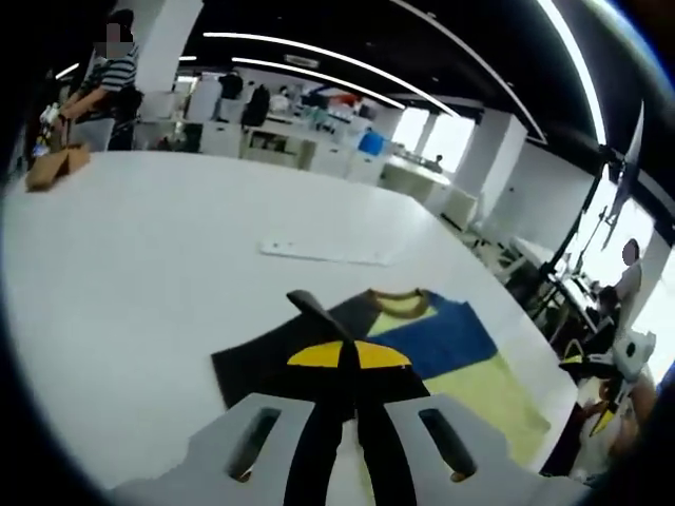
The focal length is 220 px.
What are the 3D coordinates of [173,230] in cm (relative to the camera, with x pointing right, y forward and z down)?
(-34.4, 34.4, -3.7)

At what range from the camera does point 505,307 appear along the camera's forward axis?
1.653ft

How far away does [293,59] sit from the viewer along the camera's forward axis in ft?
12.859

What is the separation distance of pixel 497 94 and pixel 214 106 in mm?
4153

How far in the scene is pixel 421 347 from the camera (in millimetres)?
316

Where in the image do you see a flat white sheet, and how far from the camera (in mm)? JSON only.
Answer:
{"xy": [322, 252], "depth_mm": 447}

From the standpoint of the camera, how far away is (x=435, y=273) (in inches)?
20.78

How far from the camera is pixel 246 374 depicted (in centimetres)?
20.3

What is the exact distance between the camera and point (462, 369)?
294 mm

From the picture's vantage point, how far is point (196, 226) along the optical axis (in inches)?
14.86

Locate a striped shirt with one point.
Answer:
(105,79)

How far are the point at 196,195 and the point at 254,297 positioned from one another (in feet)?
1.206

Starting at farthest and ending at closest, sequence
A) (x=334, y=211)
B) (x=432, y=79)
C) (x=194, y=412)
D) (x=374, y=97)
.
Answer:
(x=374, y=97) > (x=432, y=79) > (x=334, y=211) > (x=194, y=412)

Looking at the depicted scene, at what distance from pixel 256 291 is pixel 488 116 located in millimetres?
4653

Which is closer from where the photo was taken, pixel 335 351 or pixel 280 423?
pixel 280 423

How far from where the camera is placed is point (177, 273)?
0.275 metres

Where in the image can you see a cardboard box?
(51, 169)

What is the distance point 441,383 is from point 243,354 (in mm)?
274

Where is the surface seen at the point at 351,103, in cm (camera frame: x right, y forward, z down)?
(12.5, 521.9, -397.8)

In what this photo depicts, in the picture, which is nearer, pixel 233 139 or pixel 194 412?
pixel 194 412

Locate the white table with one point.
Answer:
(137, 274)
